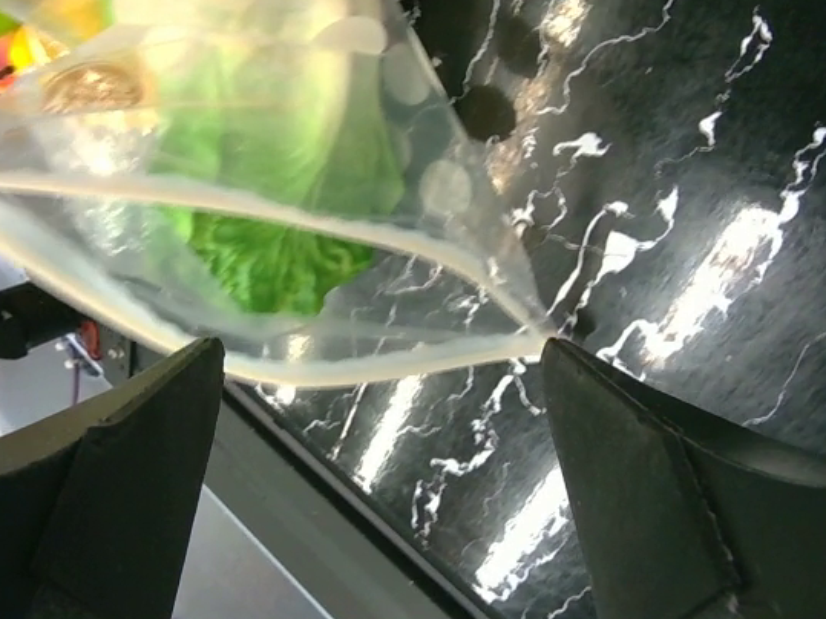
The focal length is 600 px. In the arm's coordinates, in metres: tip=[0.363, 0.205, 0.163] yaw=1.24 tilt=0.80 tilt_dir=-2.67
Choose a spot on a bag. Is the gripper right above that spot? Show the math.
Bag: pixel (244, 164)
Going straight down, the gripper lands at: (588, 221)
Gap right in the picture ≈ -0.116 m
Gap up in the picture ≈ 0.027 m
Picture right, in the arm's axes = (cos(yaw), sin(yaw)) = (cos(1.24), sin(1.24)) = (0.325, 0.946)
Picture up, in the arm's axes = (-sin(yaw), cos(yaw)) = (-0.946, 0.325)
Move = gap right * picture right + gap up * picture up = -0.116 * (0.325, 0.946) + 0.027 * (-0.946, 0.325) = (-0.063, -0.101) m
New position = tip + move = (0.363, 0.205) + (-0.063, -0.101) = (0.300, 0.104) m
Length of the move = sqrt((-0.063)^2 + (-0.101)^2) = 0.119 m
Lined up (within 0.02 m)? 0.119 >= 0.02, so no
